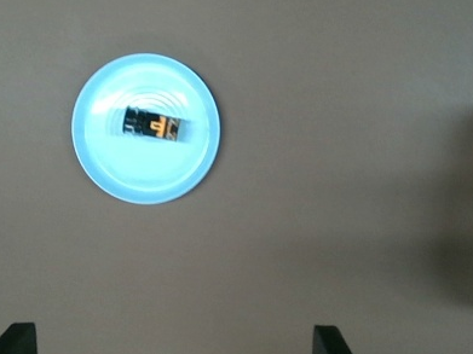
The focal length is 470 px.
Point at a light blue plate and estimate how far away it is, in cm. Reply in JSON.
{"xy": [137, 168], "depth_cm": 59.7}
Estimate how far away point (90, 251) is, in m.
0.619
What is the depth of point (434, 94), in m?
0.570
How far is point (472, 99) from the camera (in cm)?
56.7
